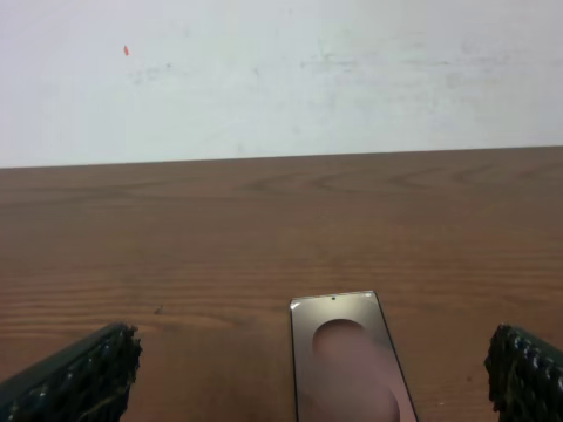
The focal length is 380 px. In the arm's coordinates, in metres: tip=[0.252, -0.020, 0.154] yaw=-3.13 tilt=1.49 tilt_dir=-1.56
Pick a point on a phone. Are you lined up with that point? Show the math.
Phone: pixel (351, 386)
Going straight down, the gripper lands: below the image
Error right in the image ~ 0.024 m
Error up in the image ~ 0.096 m
Image right, in the arm's axes = (cos(yaw), sin(yaw)) = (cos(-3.13), sin(-3.13)) = (-1.000, -0.012)
Image up, in the arm's axes = (-sin(yaw), cos(yaw)) = (0.012, -1.000)
Move = error right * image right + error up * image up = 0.024 * (-1.000, -0.012) + 0.096 * (0.012, -1.000) = (-0.023, -0.096) m
Target = tip + move = (0.252, -0.020) + (-0.023, -0.096) = (0.229, -0.116) m
Length of the move = sqrt((-0.023)**2 + (-0.096)**2) = 0.099 m
Lined up (within 0.02 m)? 0.099 >= 0.02, so no
